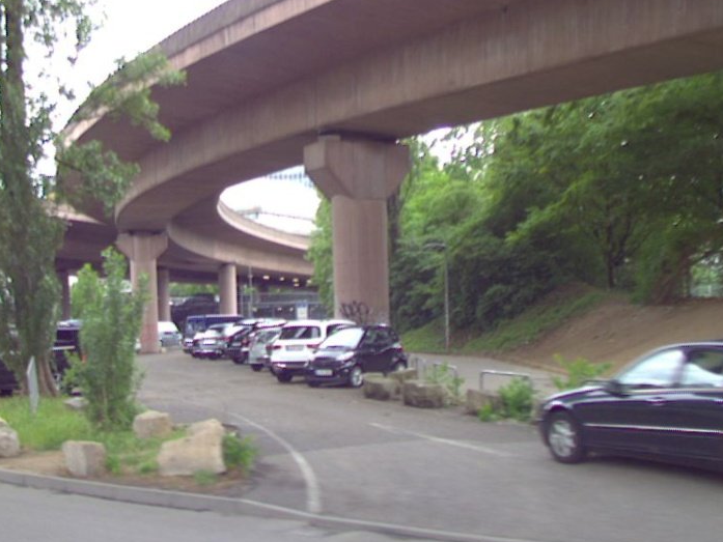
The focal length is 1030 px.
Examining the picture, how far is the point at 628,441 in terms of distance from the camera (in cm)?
1175

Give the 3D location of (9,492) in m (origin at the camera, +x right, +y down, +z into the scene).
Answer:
(-4.30, 2.64, 12.07)

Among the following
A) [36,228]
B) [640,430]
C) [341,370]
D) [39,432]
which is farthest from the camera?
[341,370]

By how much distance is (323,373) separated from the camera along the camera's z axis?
2602 centimetres

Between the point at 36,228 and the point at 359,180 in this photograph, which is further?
the point at 359,180

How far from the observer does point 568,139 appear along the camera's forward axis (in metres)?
45.6

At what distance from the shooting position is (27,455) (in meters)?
15.5

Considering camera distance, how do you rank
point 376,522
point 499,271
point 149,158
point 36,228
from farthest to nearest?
point 149,158 > point 499,271 > point 36,228 > point 376,522

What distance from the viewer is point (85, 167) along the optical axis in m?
23.1

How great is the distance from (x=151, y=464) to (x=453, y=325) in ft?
113

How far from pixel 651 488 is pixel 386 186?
2901cm

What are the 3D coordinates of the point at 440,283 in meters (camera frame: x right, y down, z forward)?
(3.40, 0.59, 48.14)

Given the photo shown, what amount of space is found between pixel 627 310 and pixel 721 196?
4994 mm

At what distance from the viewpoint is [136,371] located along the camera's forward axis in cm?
1741

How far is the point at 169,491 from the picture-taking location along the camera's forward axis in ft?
36.3

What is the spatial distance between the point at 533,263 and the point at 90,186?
25.8m

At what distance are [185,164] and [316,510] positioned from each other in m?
40.1

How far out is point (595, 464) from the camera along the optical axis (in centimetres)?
1222

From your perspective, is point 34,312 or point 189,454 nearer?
point 189,454

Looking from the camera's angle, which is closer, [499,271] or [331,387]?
[331,387]

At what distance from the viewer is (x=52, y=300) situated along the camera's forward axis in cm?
2099

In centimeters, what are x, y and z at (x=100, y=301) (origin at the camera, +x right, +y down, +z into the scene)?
(-456, 48, 1762)

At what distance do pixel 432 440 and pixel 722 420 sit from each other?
5.11 metres
